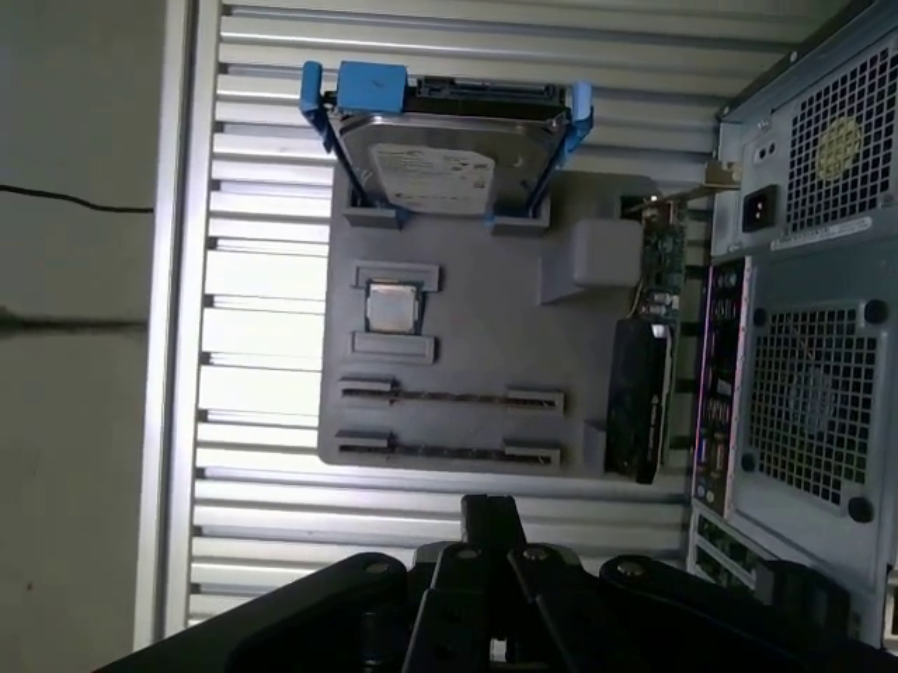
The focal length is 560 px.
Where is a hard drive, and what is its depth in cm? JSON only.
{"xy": [441, 156], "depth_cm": 26.1}
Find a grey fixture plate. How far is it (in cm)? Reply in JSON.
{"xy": [476, 337], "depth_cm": 37.2}
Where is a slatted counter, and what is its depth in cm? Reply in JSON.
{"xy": [267, 351], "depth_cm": 37.7}
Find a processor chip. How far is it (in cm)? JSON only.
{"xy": [392, 307], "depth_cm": 36.3}
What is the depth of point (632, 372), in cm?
32.1
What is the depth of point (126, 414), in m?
1.197
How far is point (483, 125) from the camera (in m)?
0.227
